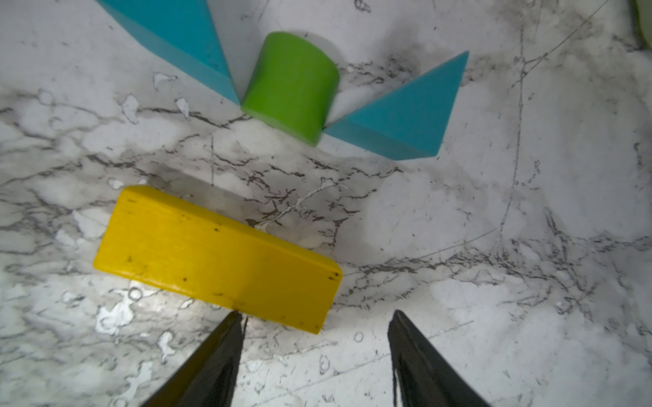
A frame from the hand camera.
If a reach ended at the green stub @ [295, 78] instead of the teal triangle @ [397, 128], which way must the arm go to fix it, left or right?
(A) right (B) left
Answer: (A)
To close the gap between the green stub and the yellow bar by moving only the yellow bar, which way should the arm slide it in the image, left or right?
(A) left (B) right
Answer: (B)
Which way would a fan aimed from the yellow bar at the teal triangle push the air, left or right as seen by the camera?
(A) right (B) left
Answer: (A)
